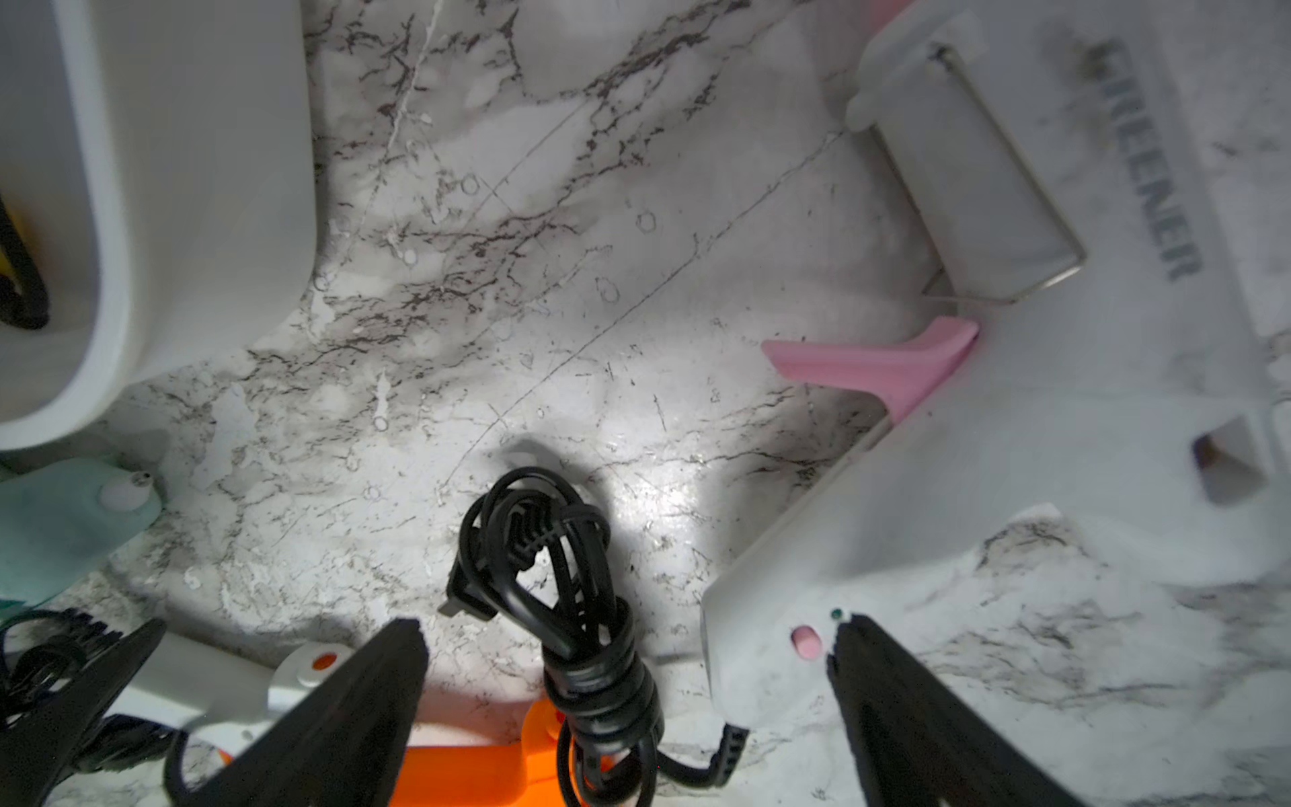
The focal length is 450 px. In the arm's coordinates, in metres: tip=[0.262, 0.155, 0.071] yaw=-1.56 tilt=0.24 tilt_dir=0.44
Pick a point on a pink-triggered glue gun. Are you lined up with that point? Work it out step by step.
Pink-triggered glue gun: at (1012, 434)
Where the gripper would land: (651, 502)
Gap right in the picture ≈ 0.082 m
Gap up in the picture ≈ 0.039 m
Picture right, in the arm's axes = (cos(yaw), sin(yaw)) = (cos(-1.56), sin(-1.56)) = (0.011, -1.000)
Picture up, in the arm's axes = (-sin(yaw), cos(yaw)) = (1.000, 0.011)
Move = gap right * picture right + gap up * picture up = 0.082 * (0.011, -1.000) + 0.039 * (1.000, 0.011) = (0.040, -0.082) m
Goal = tip + move = (0.262, 0.155) + (0.040, -0.082) = (0.302, 0.073) m
Length of the move = sqrt(0.040^2 + (-0.082)^2) = 0.091 m
Lined up (within 0.02 m)? 0.091 >= 0.02, so no
